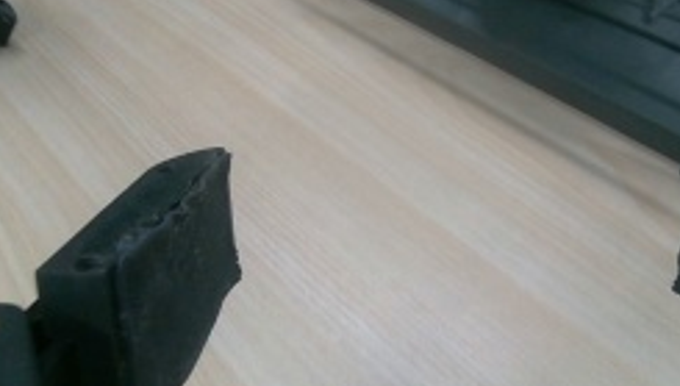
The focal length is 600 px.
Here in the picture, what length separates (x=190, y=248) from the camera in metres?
0.081

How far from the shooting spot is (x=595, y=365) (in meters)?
0.175

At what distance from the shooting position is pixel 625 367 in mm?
174

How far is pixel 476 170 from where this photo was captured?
0.745 feet

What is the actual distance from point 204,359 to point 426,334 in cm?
6.9

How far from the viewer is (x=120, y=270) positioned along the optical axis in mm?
66

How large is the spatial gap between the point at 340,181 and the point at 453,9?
0.103 metres

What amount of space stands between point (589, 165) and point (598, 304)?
0.192 feet

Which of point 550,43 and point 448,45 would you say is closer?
point 550,43

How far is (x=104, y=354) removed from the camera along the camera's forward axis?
0.219 feet

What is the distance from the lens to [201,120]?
266mm

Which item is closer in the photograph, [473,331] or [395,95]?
[473,331]

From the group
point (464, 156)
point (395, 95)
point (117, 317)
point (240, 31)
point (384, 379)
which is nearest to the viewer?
point (117, 317)

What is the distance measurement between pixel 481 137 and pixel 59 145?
17.8cm

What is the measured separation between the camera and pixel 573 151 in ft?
0.744

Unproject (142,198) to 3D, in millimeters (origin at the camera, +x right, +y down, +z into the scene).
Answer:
(-25, 0, 79)

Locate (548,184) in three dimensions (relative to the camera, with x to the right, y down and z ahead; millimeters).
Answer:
(78, -3, 219)

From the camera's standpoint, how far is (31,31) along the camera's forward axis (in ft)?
1.077

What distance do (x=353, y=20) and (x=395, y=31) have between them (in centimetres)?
2.4

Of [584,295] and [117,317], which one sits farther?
[584,295]

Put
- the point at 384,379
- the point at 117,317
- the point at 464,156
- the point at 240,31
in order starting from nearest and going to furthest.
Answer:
the point at 117,317
the point at 384,379
the point at 464,156
the point at 240,31

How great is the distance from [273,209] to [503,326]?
93 millimetres

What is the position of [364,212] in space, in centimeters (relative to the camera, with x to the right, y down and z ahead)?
(1.0, 0.7, 22.2)
